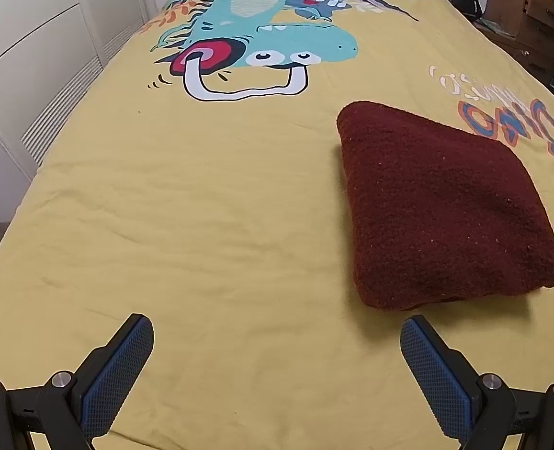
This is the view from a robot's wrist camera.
How far from the camera would you say the spot at (394, 44) is? Tell me briefly.
Maybe 618 mm.
Determine whether the spot at (124, 107) or the spot at (473, 349) is closer to the camera. Tell me briefly.
The spot at (473, 349).
Is the spot at (345, 80) less than 900 mm out from the lens?
Yep.
depth of the spot at (473, 58) relative to the spot at (255, 95), how much more
Tell me briefly.
134 mm farther.
What depth does the camera see the spot at (192, 437) at? Tell me briefly.
Roughly 221 mm from the viewpoint.
